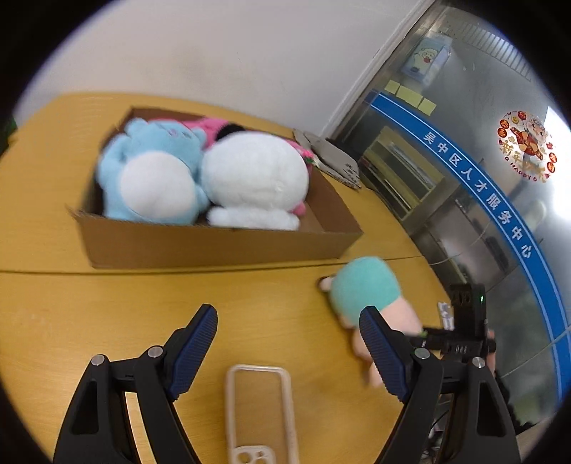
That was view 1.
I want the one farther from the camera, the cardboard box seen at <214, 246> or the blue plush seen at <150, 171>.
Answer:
the cardboard box
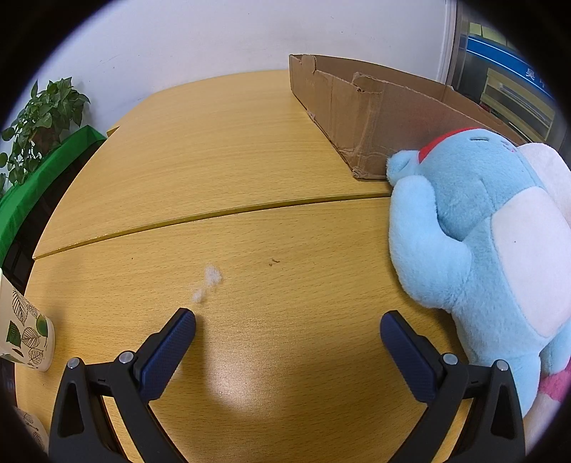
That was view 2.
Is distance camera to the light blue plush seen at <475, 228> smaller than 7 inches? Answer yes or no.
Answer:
yes
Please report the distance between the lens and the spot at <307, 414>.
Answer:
3 inches
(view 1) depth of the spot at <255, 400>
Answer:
7 inches
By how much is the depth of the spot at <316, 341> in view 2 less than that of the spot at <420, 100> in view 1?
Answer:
24 inches
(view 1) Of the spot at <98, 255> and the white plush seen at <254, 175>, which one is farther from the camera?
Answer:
the white plush seen at <254, 175>
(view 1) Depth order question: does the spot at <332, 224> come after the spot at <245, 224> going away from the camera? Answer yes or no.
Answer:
yes
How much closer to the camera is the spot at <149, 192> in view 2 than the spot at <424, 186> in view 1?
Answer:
23 inches
